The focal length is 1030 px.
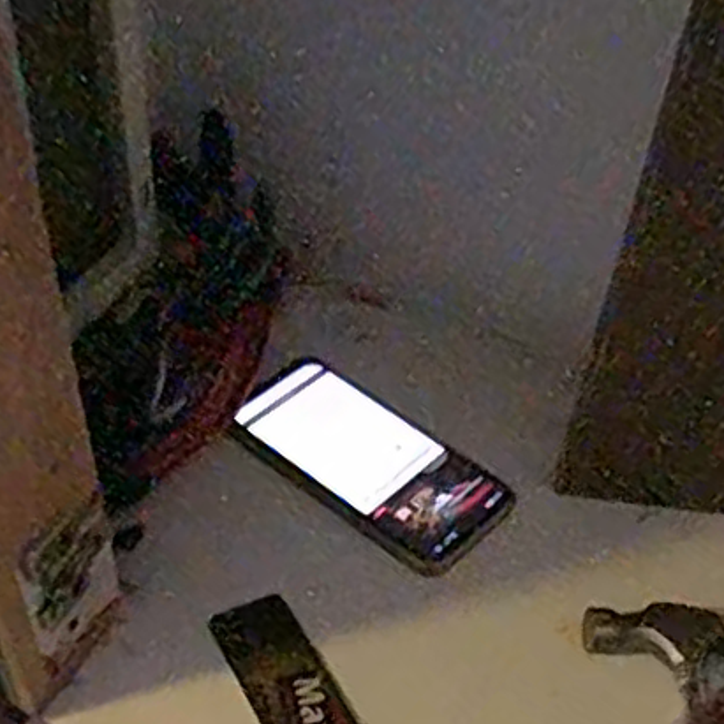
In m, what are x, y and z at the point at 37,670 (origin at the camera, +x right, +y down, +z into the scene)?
(-0.147, 0.139, 0.450)

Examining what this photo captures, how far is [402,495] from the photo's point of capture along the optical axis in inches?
22.42

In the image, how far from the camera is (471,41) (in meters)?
0.558

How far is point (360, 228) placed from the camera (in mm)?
603

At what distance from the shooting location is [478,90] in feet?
1.869

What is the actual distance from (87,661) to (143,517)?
81 millimetres

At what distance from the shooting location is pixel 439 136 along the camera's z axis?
0.581 meters

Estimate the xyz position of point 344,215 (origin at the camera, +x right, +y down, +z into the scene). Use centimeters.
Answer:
(-1.0, -7.9, 60.2)

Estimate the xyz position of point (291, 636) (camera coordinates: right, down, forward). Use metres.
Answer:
(-0.036, 0.139, 0.506)

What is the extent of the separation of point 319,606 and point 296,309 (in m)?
0.185

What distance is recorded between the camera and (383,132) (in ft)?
1.915

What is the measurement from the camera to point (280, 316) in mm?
617

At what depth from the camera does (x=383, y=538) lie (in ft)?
1.798

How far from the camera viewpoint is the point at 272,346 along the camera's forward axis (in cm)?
62.0
